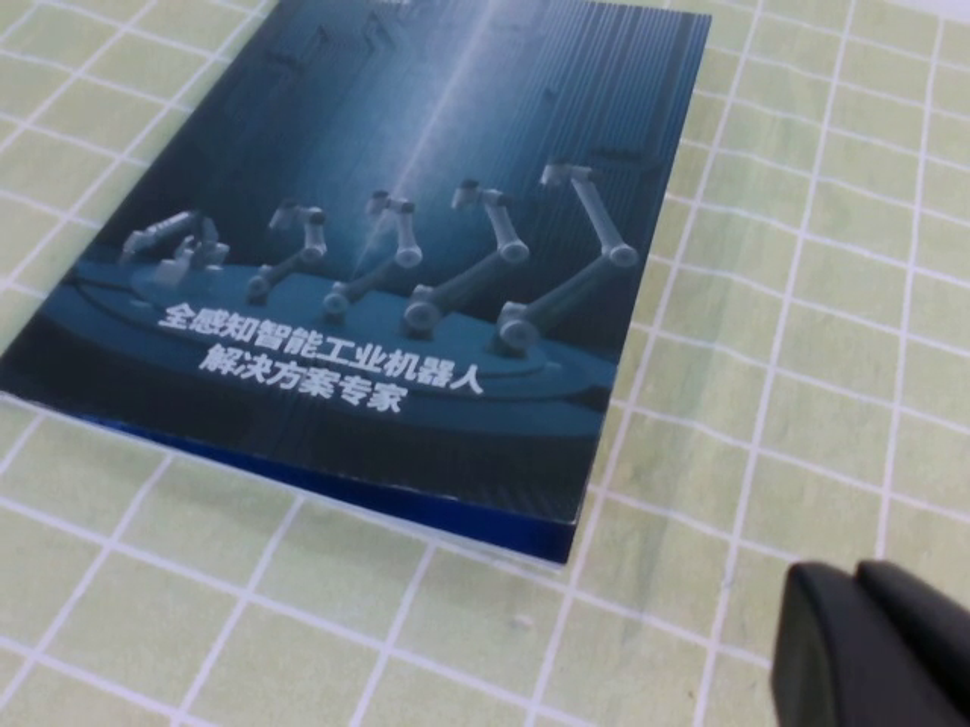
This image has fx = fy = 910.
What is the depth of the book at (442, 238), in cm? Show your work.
True size ≈ 20.7 cm
Opposite edges: (153, 162), (637, 290)
Size in pixels = √((637 - 153)² + (290 - 162)²) = 501 px
Distance from the camera = focal length · true size / size in pixels = 910 · 20.7 / 501 = 37.6 cm
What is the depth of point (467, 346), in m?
0.33
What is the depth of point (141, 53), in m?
0.45
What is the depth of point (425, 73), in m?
0.43
